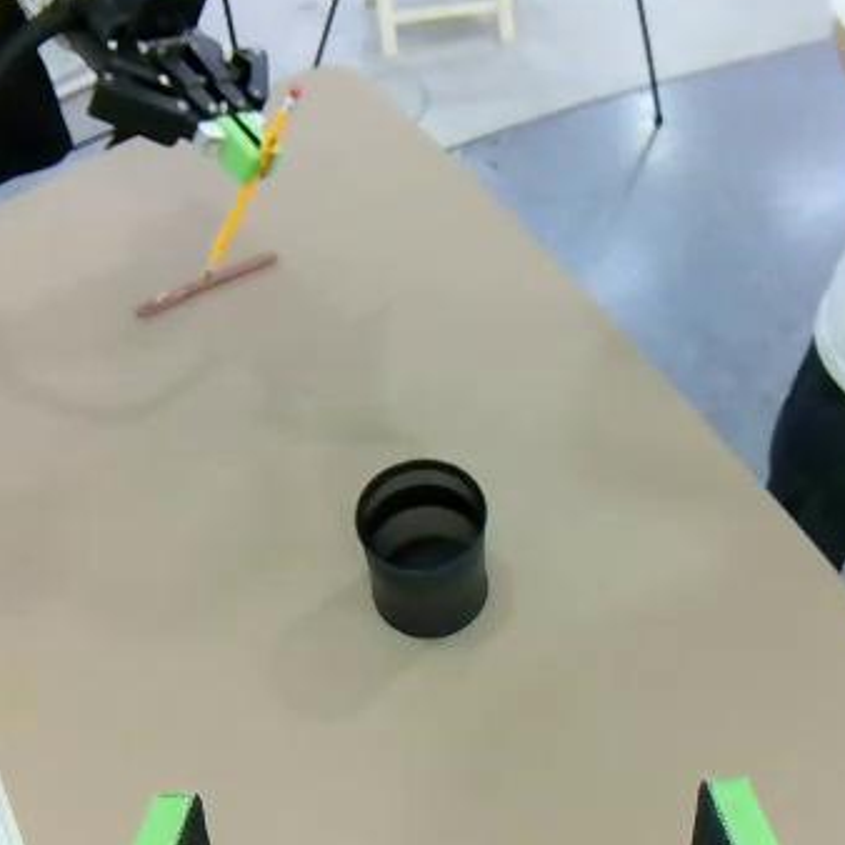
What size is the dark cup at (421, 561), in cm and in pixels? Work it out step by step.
Physical size ≈ 11.8 cm
Endpoints: (421, 461), (421, 636)
Size in the image = 636 - 461 = 175 px
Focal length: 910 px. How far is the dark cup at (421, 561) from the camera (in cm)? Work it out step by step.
Distance = focal length * physical size / size in the image = 910 * 11.8 / 175 = 61.4 cm
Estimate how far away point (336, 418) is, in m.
0.72
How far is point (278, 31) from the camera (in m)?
2.69
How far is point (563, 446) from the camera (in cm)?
69.6
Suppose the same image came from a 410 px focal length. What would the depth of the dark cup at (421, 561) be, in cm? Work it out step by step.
Distance = focal length * physical size / size in the image = 410 * 11.8 / 175 = 27.6 cm
